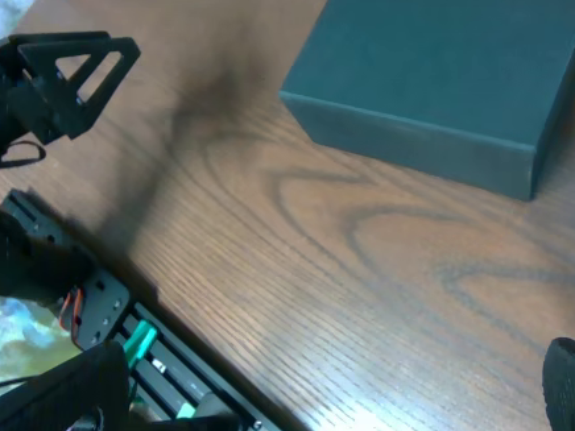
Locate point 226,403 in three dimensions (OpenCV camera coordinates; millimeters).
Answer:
(-48, 149, 343)

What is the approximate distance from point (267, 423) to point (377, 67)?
0.281m

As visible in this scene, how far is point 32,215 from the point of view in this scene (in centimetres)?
55.8

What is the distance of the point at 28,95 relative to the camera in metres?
0.323

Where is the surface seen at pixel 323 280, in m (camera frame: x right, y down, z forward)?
(0.032, 0.055, 0.366)

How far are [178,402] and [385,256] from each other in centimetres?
21.3

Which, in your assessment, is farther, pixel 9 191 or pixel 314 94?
pixel 9 191

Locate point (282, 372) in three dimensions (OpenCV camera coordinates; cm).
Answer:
(-0.3, 12.9, 35.4)

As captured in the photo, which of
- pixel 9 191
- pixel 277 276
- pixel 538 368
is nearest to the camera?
pixel 538 368

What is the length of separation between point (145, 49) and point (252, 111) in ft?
0.784

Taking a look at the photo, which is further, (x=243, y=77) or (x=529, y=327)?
(x=243, y=77)

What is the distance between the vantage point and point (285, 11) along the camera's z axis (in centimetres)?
50.9

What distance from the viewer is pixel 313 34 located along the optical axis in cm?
35.7

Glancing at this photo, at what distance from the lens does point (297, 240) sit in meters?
0.392

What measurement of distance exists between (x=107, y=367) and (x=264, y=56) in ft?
1.510

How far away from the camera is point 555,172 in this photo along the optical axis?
1.006 ft

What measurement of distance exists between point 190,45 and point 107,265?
0.296 meters

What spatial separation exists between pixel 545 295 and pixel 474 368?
0.071 m

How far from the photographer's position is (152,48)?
607 mm

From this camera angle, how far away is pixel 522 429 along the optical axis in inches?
10.32

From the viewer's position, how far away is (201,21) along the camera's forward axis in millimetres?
577

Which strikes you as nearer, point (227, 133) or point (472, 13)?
point (472, 13)

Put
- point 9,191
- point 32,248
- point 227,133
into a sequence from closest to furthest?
1. point 32,248
2. point 227,133
3. point 9,191
